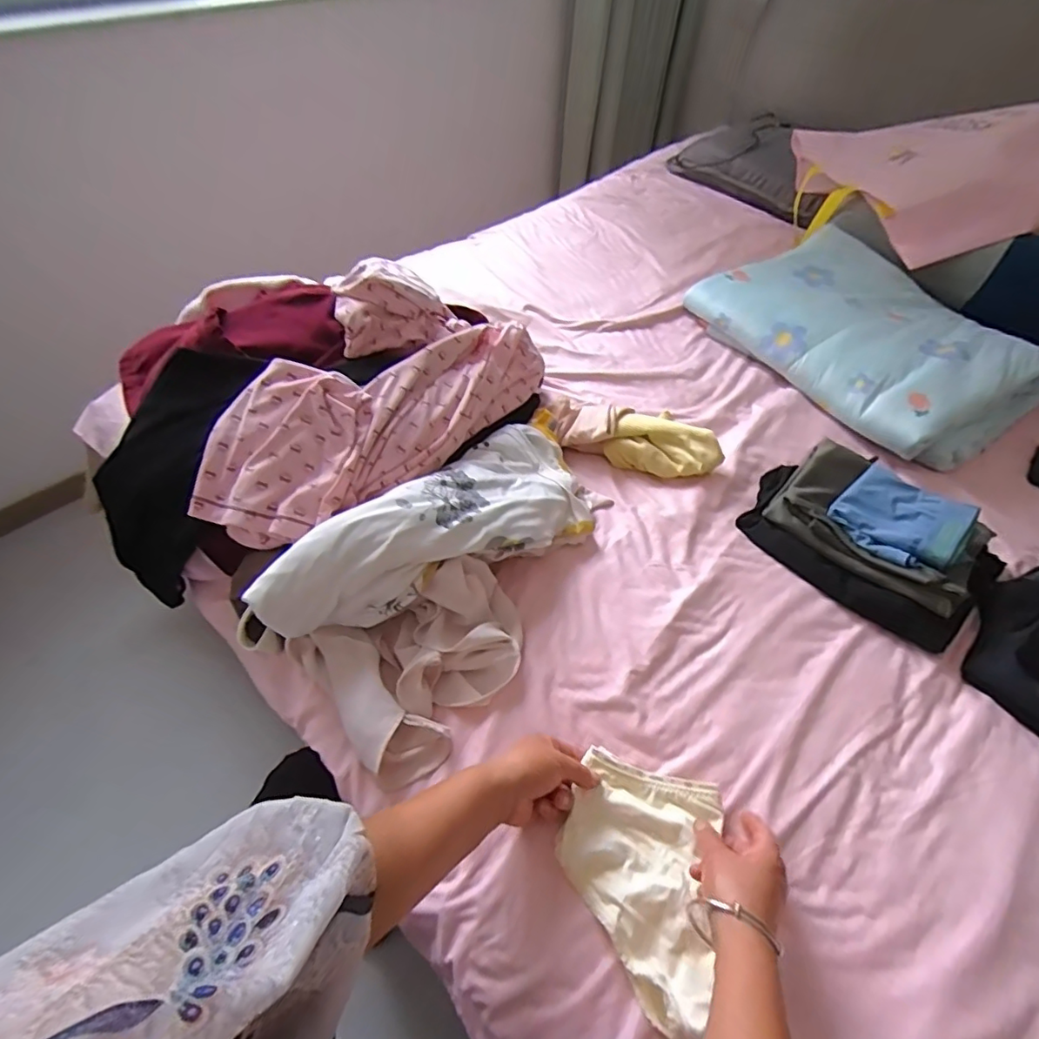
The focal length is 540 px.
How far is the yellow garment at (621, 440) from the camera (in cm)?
81.4
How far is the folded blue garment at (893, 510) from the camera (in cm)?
69.8
